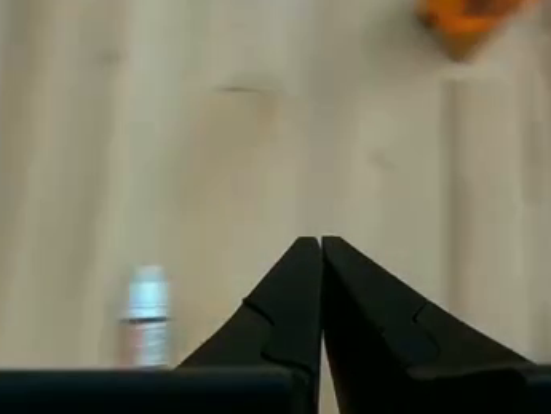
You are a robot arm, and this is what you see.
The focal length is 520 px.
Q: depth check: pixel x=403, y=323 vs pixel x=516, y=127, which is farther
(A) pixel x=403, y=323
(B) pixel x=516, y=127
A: B
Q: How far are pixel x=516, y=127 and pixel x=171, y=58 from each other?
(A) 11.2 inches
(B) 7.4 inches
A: B
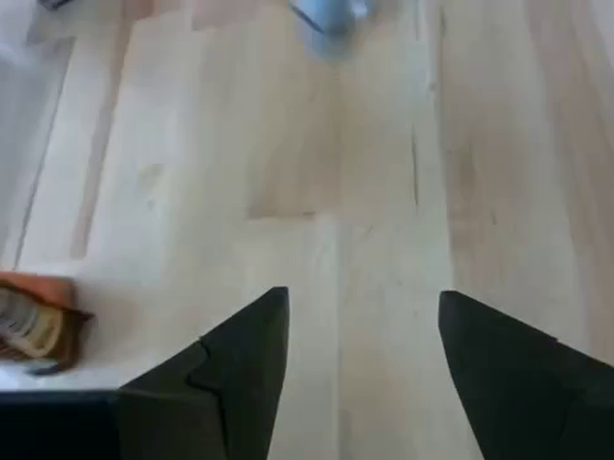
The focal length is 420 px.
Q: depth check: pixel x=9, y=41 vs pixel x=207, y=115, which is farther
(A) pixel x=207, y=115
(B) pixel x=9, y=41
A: B
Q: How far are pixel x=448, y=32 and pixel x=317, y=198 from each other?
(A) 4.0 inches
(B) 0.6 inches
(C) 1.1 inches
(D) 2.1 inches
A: A
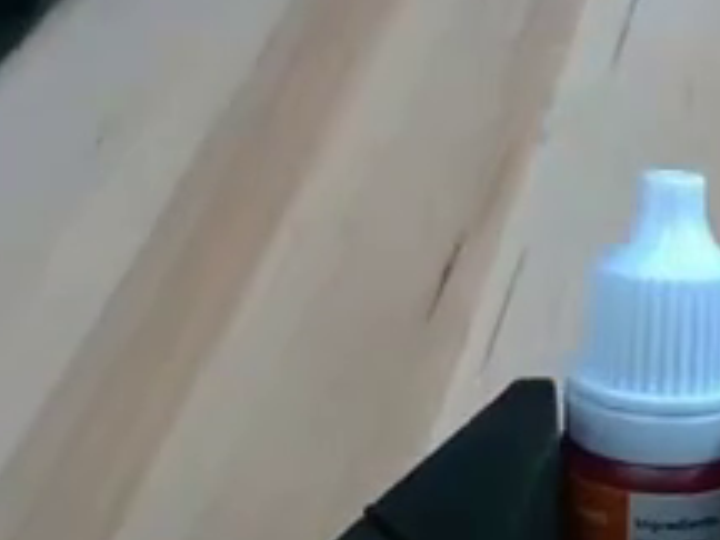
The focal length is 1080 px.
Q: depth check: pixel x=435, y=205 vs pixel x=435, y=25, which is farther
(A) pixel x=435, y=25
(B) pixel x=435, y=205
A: A
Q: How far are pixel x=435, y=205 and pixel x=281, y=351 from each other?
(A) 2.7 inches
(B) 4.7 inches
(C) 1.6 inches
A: C
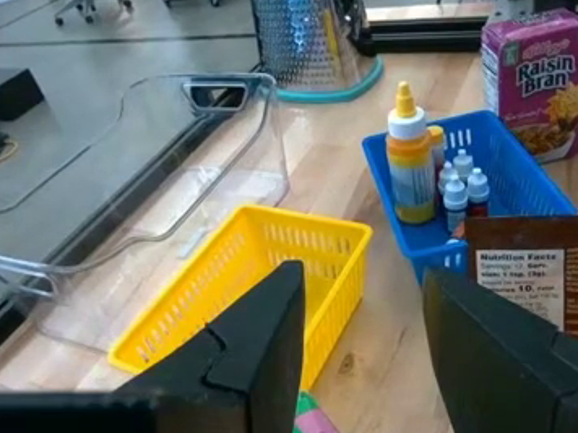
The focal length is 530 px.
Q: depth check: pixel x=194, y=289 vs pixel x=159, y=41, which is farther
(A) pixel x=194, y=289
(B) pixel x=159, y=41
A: B
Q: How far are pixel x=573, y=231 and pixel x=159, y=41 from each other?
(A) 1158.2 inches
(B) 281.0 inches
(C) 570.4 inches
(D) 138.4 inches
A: D
